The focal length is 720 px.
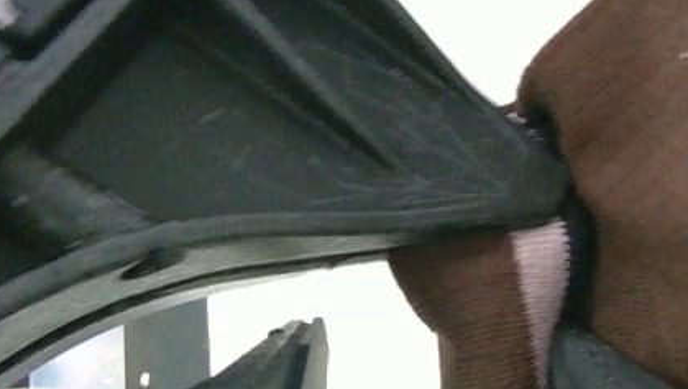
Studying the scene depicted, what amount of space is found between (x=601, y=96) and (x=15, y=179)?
0.322 feet

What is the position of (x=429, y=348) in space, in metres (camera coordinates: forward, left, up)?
(0.189, -0.023, -0.042)

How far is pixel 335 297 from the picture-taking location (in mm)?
236

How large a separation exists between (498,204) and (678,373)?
42 millimetres

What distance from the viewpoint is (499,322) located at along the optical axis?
0.12 metres

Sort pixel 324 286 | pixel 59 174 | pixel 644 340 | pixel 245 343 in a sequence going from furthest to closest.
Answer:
pixel 245 343 > pixel 324 286 > pixel 644 340 > pixel 59 174

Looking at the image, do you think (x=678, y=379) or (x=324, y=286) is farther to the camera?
(x=324, y=286)

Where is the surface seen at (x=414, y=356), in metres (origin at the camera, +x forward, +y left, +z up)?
(0.194, -0.020, -0.045)

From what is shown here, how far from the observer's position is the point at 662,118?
0.12 metres

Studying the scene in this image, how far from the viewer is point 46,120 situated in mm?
97

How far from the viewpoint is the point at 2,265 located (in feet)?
0.31

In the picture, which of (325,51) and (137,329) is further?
(137,329)

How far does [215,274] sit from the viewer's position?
0.405ft

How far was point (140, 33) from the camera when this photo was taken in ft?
0.35

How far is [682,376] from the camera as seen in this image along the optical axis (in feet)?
0.37

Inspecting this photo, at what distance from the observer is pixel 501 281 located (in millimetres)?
124

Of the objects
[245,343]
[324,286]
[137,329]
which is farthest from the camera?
[137,329]

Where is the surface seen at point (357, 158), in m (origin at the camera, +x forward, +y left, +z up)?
(0.120, -0.003, 0.006)

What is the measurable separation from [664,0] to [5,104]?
0.11m

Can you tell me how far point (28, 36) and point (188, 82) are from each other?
0.03m

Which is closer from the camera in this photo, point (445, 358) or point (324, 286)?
point (445, 358)

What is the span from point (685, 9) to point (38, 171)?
10.7 cm

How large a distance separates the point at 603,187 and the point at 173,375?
0.951 feet
